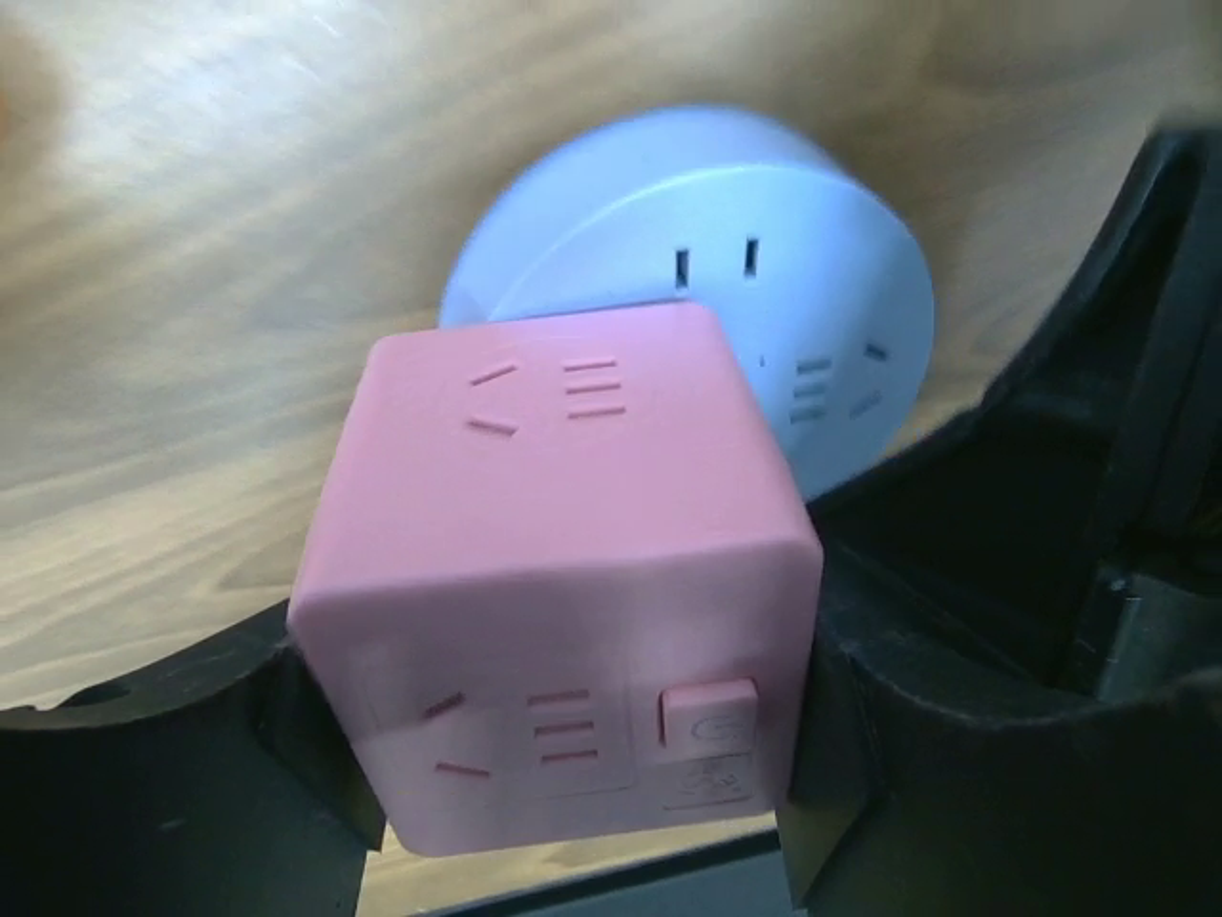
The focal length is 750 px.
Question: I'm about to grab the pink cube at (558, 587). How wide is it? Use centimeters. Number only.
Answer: 6.0

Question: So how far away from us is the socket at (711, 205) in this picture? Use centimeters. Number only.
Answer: 13.2

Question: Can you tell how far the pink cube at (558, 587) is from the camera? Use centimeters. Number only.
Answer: 8.3

